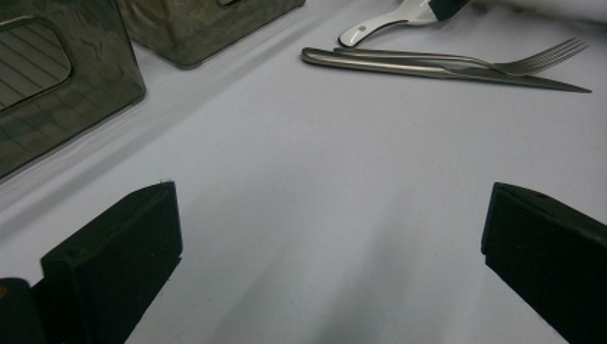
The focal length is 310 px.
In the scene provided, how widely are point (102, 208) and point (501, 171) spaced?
0.725 feet

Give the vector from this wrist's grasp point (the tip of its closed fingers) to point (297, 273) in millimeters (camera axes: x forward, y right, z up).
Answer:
(24, -12, -37)

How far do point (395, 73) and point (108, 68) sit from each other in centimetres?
19.1

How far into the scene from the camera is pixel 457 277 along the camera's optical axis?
14.4 centimetres

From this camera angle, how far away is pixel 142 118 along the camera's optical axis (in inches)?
7.24

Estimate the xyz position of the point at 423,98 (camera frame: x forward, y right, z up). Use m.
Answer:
(0.224, 0.086, 0.054)

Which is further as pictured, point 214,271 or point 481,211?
point 481,211

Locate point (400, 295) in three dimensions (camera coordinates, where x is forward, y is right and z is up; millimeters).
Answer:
(136, 42, -54)

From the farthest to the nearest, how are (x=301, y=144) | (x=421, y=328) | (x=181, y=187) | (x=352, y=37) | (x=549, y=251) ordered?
(x=352, y=37) > (x=301, y=144) > (x=181, y=187) > (x=421, y=328) > (x=549, y=251)

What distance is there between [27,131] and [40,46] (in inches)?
3.66

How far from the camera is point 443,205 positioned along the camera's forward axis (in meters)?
0.17

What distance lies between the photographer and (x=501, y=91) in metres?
0.24

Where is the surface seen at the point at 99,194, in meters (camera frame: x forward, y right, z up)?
(0.151, -0.100, -0.011)

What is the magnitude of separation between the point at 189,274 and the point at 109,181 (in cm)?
6.7

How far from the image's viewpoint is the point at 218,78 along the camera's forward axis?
214 millimetres

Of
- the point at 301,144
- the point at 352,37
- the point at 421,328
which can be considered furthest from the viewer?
the point at 352,37

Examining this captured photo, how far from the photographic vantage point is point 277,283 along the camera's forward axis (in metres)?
0.13

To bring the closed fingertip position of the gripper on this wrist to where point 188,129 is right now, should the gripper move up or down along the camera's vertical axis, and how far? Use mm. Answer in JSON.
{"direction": "up", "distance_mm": 32}

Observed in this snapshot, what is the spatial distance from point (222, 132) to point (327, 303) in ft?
0.36

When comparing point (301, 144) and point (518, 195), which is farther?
point (301, 144)

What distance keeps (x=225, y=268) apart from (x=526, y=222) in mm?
111

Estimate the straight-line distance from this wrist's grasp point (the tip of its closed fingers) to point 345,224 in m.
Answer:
0.05

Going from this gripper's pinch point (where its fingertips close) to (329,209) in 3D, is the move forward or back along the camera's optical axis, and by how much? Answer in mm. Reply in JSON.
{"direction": "forward", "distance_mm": 46}

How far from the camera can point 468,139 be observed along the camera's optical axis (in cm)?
20.2

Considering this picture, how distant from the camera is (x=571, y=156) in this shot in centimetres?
20.1

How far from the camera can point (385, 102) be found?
0.711ft
